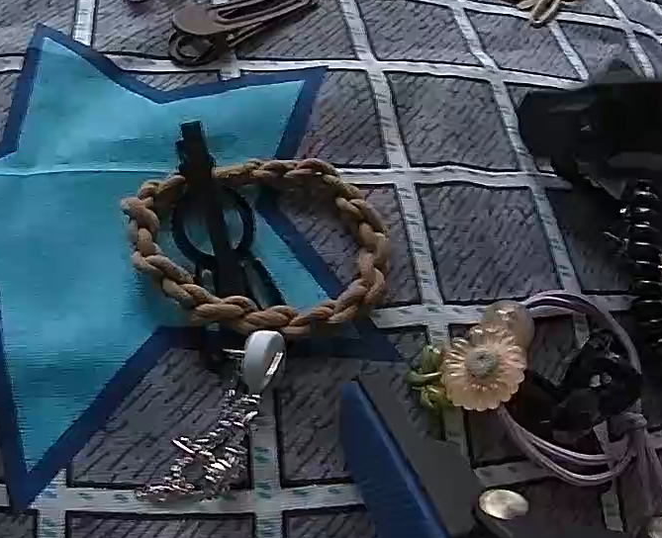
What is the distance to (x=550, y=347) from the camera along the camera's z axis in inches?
5.87

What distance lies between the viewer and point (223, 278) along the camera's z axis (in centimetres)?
13.3

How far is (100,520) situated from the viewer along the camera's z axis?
0.351 ft

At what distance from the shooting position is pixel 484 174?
16.9 centimetres

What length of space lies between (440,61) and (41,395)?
15.1cm

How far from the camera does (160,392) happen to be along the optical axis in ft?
0.399

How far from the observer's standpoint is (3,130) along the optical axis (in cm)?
14.0

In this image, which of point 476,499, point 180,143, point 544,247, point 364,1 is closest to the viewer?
point 476,499

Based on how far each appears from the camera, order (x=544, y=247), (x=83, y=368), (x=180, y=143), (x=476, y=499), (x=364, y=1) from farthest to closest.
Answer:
(x=364, y=1) > (x=544, y=247) > (x=180, y=143) > (x=83, y=368) > (x=476, y=499)

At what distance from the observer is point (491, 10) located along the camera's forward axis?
0.210 m

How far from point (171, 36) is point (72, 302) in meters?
0.090

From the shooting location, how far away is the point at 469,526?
0.081 meters

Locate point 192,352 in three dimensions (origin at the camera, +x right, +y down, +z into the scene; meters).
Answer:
(-0.029, 0.018, 0.127)

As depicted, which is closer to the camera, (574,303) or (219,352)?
(219,352)

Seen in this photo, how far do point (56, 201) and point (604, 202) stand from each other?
6.15 inches

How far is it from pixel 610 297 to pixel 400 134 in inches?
3.00

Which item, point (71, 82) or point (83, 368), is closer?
point (83, 368)

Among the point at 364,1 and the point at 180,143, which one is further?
the point at 364,1

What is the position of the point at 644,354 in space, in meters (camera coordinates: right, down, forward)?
(0.089, 0.024, 0.154)

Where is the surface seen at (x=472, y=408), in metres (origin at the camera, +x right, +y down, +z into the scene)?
(0.031, 0.029, 0.127)

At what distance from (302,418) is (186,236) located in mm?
48

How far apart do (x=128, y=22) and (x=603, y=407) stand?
0.548 ft

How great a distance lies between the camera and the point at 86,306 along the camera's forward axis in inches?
4.94
